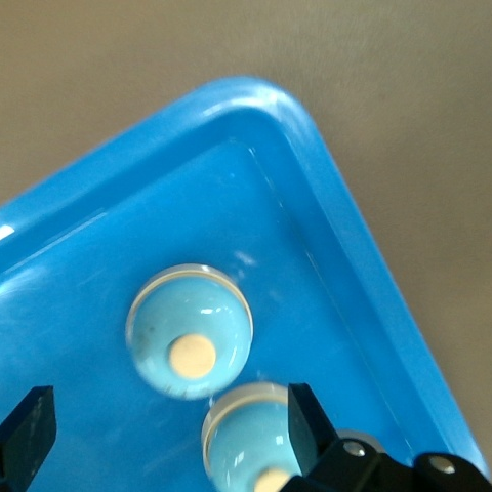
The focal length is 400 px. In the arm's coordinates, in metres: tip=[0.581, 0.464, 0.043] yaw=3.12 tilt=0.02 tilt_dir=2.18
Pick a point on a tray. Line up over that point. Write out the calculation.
Tray: pixel (226, 181)
Where the gripper would land: (172, 378)
Gap right in the picture: about 0.027 m
Gap up in the picture: about 0.087 m
Picture right, in the arm's axes = (cos(yaw), sin(yaw)) = (cos(3.12), sin(3.12)) = (-1.000, 0.022)
Picture up, in the arm's axes = (-sin(yaw), cos(yaw)) = (-0.022, -1.000)
Move = gap right * picture right + gap up * picture up = 0.027 * (-1.000, 0.022) + 0.087 * (-0.022, -1.000) = (-0.029, -0.086) m
Goal = tip + move = (0.581, 0.464) + (-0.029, -0.086) = (0.552, 0.378) m
Distance to move = sqrt((-0.029)^2 + (-0.086)^2) = 0.091 m
Lined up already (within 0.02 m)? 0.091 >= 0.02, so no
